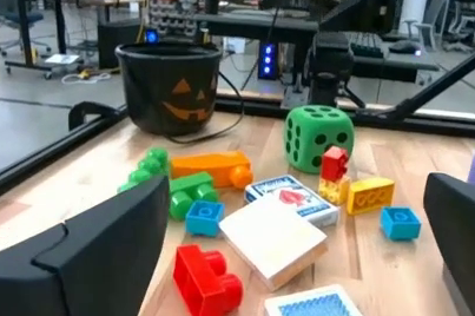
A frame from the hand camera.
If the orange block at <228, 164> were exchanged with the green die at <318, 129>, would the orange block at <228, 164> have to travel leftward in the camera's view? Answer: no
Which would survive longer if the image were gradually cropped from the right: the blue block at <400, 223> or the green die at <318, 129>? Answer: the green die
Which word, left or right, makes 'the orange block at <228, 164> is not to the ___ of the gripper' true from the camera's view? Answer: right
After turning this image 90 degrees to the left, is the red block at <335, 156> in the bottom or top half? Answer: top
